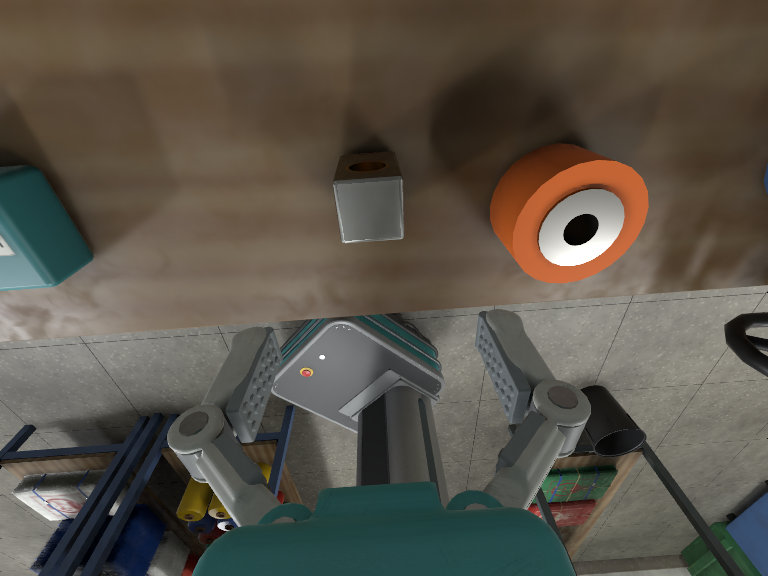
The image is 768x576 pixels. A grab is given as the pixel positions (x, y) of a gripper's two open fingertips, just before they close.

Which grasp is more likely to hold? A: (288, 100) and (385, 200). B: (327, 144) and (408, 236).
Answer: B

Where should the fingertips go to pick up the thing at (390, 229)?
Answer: [[324, 199], [415, 190]]

